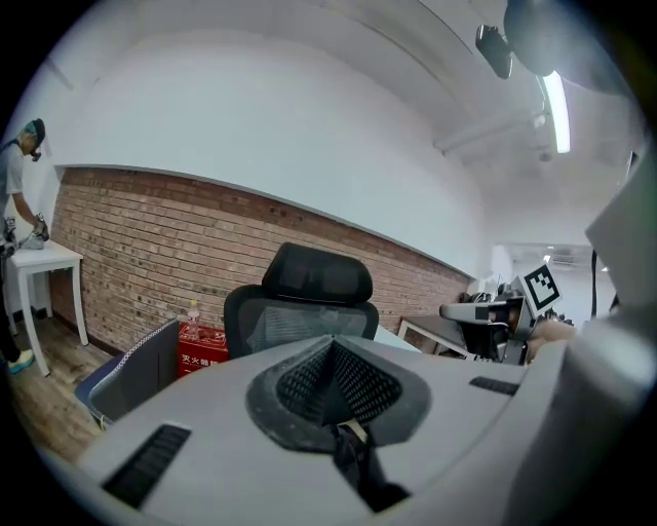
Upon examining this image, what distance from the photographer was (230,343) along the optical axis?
348mm

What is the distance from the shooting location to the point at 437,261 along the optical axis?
4.989ft

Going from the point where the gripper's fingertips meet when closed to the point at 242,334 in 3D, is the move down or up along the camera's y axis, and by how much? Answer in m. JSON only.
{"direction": "down", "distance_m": 0.144}

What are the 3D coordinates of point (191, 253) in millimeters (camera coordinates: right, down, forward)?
(-818, -50, 744)

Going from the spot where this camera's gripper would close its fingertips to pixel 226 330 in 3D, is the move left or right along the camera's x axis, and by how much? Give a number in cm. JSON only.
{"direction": "left", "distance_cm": 28.0}

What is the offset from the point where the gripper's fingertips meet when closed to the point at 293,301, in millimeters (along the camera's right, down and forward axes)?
(-113, 65, 332)

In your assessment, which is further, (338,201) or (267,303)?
(338,201)

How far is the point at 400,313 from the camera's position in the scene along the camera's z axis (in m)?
1.45

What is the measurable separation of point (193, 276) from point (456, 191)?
2744 mm

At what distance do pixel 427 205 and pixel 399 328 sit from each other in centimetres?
127.0

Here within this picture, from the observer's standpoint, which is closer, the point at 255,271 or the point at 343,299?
the point at 343,299

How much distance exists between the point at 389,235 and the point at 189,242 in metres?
1.37

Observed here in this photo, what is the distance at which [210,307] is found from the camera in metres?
0.81

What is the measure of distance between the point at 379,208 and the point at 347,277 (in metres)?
0.80

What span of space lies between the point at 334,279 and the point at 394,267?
3.433ft

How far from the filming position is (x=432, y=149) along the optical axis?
4.303ft

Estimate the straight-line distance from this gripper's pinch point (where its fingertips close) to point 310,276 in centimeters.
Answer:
34.7

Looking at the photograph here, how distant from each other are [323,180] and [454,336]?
1589mm

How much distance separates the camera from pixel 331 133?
2.896 feet

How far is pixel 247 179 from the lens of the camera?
28.91 inches

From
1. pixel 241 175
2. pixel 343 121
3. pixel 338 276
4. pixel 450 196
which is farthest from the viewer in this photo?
pixel 450 196

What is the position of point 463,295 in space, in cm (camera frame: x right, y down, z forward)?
(222.6, 55.9, 204.9)

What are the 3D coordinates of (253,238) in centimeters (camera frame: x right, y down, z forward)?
(-46.3, -13.9, 88.7)

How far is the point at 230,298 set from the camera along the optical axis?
358 mm

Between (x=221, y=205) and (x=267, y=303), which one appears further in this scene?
(x=221, y=205)

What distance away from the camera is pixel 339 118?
2.923 ft

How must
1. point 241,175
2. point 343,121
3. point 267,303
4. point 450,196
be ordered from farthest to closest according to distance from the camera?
point 450,196 → point 343,121 → point 241,175 → point 267,303
